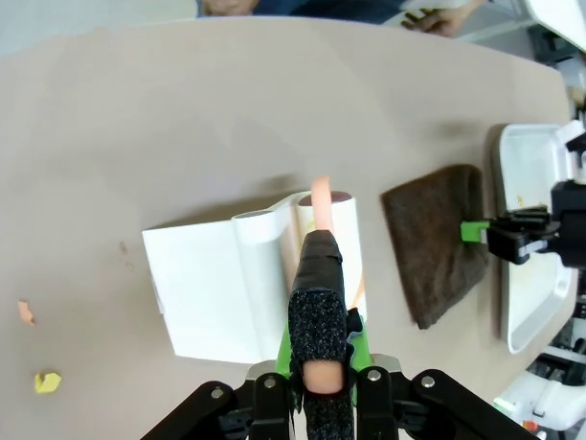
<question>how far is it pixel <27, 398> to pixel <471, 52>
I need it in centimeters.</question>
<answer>65.4cm</answer>
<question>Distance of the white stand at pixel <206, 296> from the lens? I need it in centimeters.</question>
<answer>22.7cm</answer>
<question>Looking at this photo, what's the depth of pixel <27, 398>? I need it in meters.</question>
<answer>0.197m</answer>
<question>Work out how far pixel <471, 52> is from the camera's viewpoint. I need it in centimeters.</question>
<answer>41.6cm</answer>
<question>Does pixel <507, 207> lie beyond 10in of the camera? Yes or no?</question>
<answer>yes</answer>
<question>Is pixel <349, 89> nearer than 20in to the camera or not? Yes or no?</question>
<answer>yes</answer>
